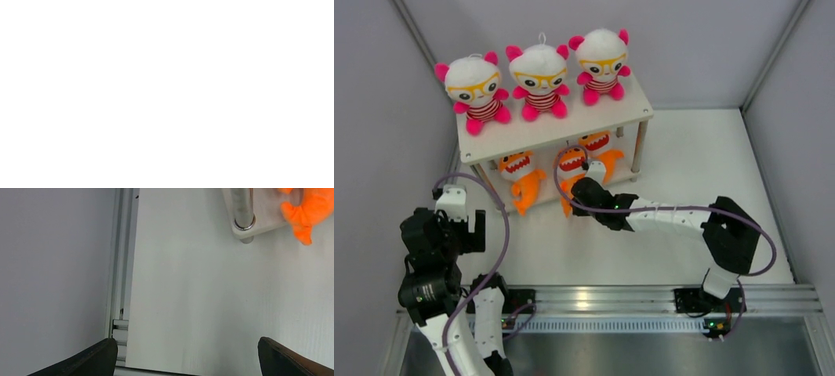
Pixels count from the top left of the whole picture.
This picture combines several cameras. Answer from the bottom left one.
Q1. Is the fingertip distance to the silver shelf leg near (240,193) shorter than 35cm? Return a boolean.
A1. true

